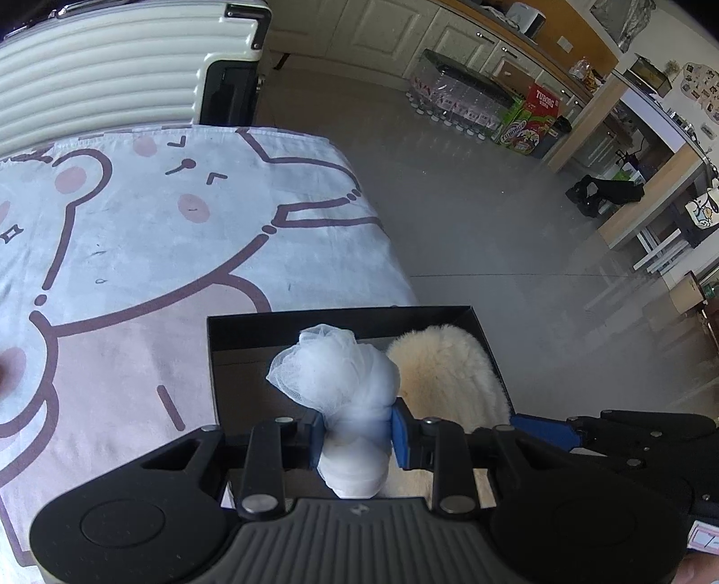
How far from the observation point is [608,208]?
1.388 metres

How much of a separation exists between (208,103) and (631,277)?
1.809 metres

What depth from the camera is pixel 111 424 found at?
180 millimetres

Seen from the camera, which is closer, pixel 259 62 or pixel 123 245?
pixel 123 245

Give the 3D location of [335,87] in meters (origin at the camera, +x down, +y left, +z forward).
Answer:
(-0.867, 0.082, 0.980)

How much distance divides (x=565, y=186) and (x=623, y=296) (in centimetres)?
72.6

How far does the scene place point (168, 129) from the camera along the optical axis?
0.315 metres

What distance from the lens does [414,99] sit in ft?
3.612

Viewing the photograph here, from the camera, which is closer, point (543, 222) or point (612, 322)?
point (612, 322)

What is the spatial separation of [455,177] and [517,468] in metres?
1.003

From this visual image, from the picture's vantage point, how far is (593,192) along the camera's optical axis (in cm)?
129.7

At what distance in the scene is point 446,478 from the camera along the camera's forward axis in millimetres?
70

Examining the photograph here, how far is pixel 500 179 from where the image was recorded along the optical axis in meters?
1.057

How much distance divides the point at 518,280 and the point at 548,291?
119 millimetres

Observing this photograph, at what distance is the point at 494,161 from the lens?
1141mm

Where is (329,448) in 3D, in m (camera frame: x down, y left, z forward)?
(0.049, 0.012, 0.133)

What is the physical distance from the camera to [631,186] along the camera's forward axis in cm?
105.0

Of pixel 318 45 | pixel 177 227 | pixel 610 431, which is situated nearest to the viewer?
pixel 610 431

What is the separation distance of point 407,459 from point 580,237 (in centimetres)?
144.5

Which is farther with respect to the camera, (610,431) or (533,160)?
(533,160)

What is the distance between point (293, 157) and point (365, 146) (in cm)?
51.8

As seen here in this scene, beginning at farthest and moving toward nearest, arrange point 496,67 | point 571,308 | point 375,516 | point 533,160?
point 533,160
point 496,67
point 571,308
point 375,516

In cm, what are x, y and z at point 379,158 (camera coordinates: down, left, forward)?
(-44.9, -5.6, 80.3)
